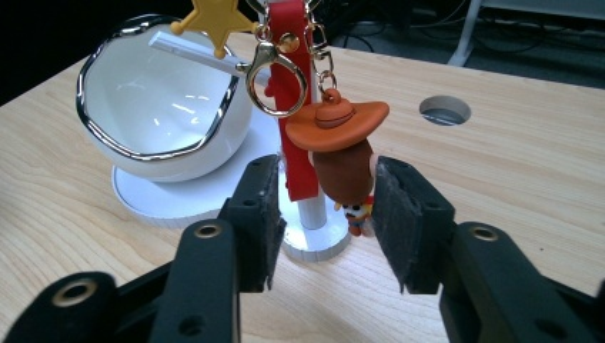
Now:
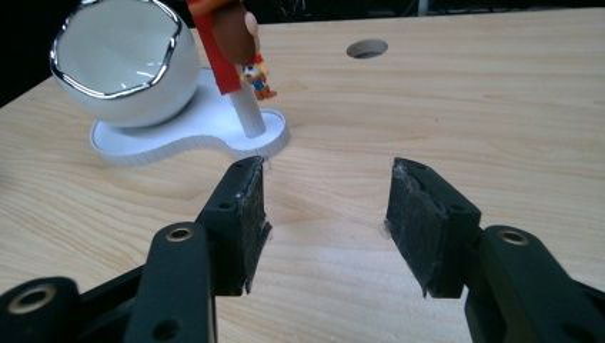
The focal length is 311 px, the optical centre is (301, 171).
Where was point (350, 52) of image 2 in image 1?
[424, 110]
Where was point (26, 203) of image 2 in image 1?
[32, 254]
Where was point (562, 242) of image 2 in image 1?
out of view
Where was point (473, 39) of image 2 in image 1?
[580, 125]
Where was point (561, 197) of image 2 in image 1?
out of view
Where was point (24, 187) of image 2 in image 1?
[32, 227]
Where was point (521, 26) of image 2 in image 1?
out of view
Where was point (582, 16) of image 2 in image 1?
out of view
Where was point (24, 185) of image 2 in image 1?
[32, 223]
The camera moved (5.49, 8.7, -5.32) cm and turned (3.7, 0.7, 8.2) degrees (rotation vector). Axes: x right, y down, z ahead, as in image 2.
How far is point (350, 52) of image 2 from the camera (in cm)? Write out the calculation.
In image 1: (424, 110)
Lens distortion: small
Corrected for the turn = (424, 110) rotated by (-3.7, -0.7, -8.2) degrees = (410, 114)
Disparity in y = 114 - 52 = 62 px
Pixels from centre = 114 - 171 = -57 px
Depth = (focal length · move down - pixels from centre · move ahead) / disparity = (311 · 8.7 - (-57) · (-5.32)) / 62 = (2705.7 - 303.24) / 62 = 2402.46 / 62 = 38.7 cm
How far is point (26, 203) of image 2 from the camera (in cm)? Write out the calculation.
In image 1: (32, 254)
Lens distortion: small
Corrected for the turn = (32, 254) rotated by (-3.7, -0.7, -8.2) degrees = (35, 316)
Disparity in y = 316 - 203 = 113 px
Pixels from centre = 316 - 171 = 145 px
Depth = (focal length · move down - pixels from centre · move ahead) / disparity = (311 · 8.7 - 145 · (-5.32)) / 113 = (2705.7 - (-771.4)) / 113 = 3477.1 / 113 = 30.8 cm
